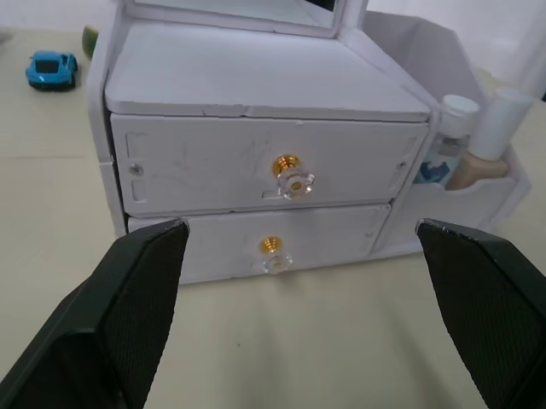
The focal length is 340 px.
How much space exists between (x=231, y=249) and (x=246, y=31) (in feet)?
0.522

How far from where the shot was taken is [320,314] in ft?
0.690

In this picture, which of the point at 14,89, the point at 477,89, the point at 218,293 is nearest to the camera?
the point at 218,293

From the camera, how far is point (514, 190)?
246 mm

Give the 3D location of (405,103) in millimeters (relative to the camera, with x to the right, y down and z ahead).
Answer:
(72, -52, 178)

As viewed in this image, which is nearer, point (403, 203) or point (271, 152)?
point (271, 152)

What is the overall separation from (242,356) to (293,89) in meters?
0.146

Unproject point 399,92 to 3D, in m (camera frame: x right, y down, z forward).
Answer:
(0.074, -0.063, 0.191)

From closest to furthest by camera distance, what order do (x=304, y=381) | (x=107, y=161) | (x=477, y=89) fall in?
1. (x=107, y=161)
2. (x=304, y=381)
3. (x=477, y=89)

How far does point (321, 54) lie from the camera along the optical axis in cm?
22.7

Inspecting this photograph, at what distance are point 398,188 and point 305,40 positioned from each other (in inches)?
5.19

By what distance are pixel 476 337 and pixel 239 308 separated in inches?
6.01

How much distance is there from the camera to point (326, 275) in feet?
0.773

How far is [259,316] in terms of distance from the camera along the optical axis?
20.4 cm

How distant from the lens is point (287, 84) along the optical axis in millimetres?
174

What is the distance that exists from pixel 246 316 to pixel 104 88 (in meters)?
0.144

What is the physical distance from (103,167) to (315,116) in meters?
0.096

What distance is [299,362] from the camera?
18.5cm

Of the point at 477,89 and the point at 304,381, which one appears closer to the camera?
the point at 304,381

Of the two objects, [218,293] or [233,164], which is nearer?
[233,164]

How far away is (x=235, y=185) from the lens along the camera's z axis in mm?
164

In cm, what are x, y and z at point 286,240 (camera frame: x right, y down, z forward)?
(0.9, 2.3, 20.1)

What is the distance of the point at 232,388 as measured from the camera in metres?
0.169
